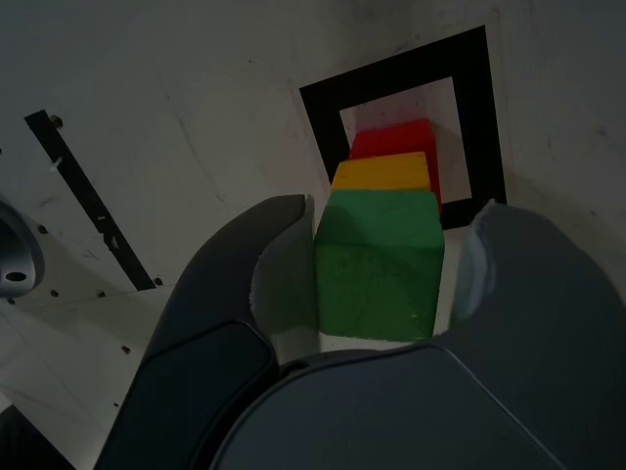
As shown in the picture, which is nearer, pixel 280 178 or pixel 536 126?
pixel 536 126

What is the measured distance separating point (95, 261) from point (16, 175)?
0.281 ft

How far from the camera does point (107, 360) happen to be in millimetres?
382

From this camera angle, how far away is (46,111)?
25.4 centimetres

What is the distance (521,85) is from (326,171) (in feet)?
0.369

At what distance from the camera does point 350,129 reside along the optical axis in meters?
0.219

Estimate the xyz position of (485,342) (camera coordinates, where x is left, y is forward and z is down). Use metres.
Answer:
(-0.028, 0.061, 0.017)

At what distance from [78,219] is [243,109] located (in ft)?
0.556

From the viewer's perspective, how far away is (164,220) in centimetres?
27.9

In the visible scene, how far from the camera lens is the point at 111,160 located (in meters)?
0.263

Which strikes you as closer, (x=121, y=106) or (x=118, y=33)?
(x=118, y=33)

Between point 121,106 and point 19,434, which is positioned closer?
point 121,106

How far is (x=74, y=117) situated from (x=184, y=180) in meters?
0.083

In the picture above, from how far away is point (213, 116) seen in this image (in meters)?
0.231

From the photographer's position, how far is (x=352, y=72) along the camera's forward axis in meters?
0.204

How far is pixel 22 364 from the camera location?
41.5 cm

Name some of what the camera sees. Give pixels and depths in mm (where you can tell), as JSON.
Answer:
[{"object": "green cube", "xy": [377, 264], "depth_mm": 109}, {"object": "red cube", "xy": [391, 140], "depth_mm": 191}, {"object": "yellow cube", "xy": [383, 171]}]

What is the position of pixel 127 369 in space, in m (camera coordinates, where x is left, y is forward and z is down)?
(0.184, 0.383, 0.135)
